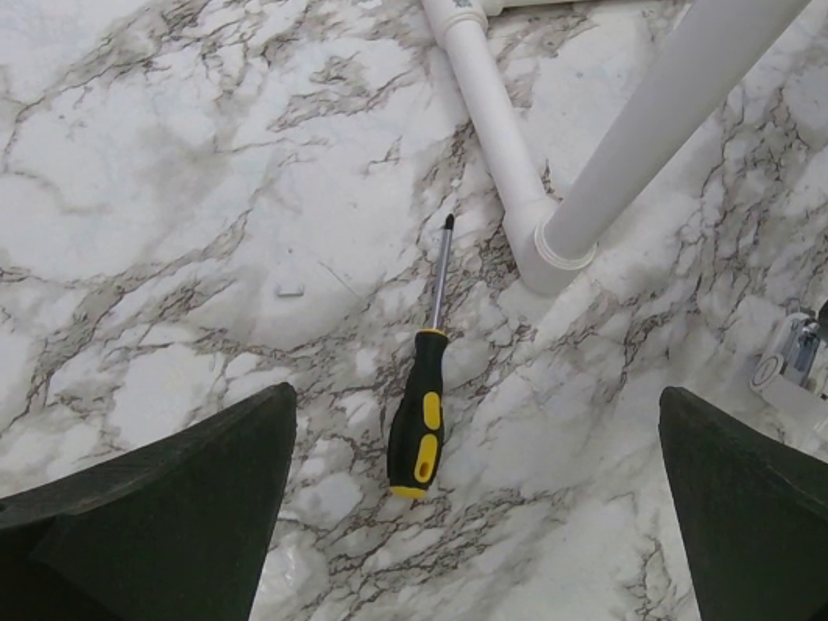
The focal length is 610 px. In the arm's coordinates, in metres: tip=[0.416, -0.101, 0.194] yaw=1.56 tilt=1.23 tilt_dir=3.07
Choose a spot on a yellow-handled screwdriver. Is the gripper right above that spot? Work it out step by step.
Yellow-handled screwdriver: at (417, 425)
Spot straight below the gripper: (431, 474)
Error right in the image ≈ -0.008 m
Error up in the image ≈ 0.023 m
Image right, in the arm's axes = (cos(yaw), sin(yaw)) = (cos(1.56), sin(1.56)) = (0.011, 1.000)
Image up, in the arm's axes = (-sin(yaw), cos(yaw)) = (-1.000, 0.011)
Move = error right × image right + error up × image up = -0.008 × (0.011, 1.000) + 0.023 × (-1.000, 0.011) = (-0.023, -0.008) m
New position = tip + move = (0.416, -0.101) + (-0.023, -0.008) = (0.393, -0.109) m
Length of the move = √((-0.023)² + (-0.008)²) = 0.024 m
Lined up (within 0.02 m)? 0.024 ≥ 0.02, so no
